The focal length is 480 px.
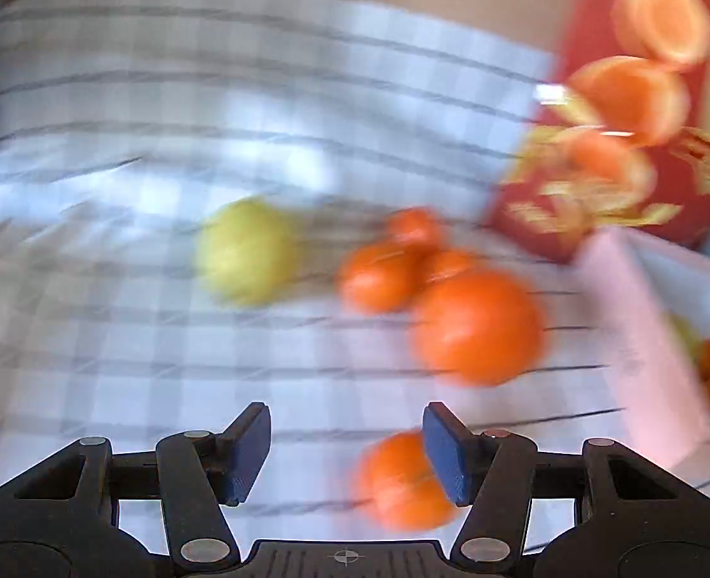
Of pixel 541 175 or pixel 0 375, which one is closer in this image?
pixel 0 375

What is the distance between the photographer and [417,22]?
0.323 m

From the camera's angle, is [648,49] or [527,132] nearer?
[648,49]

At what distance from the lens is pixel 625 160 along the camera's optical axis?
317 mm

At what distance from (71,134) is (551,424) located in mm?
374

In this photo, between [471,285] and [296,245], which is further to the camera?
[296,245]

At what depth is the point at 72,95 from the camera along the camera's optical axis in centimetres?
26.8

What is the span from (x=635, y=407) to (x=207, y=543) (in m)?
0.305

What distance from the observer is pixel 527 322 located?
9.43 inches

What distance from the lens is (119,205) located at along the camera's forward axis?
28.0cm

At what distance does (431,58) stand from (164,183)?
224 mm

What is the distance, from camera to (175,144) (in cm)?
30.0

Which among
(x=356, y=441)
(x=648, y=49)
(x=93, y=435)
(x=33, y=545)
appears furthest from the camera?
(x=648, y=49)

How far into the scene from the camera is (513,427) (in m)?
0.265

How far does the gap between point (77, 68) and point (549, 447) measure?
392 mm

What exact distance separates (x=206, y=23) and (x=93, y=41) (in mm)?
86

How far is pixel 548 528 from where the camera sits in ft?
0.716

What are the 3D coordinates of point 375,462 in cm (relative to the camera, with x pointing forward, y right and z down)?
(19.6, 0.9, 7.4)

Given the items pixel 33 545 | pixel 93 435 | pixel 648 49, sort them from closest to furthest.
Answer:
pixel 33 545, pixel 93 435, pixel 648 49

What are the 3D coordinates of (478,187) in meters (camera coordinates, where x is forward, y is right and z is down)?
(0.396, 0.106, -0.088)

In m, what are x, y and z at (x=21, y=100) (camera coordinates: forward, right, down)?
(0.256, -0.233, -0.134)

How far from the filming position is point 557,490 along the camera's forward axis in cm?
8.6

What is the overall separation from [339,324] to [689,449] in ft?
0.757
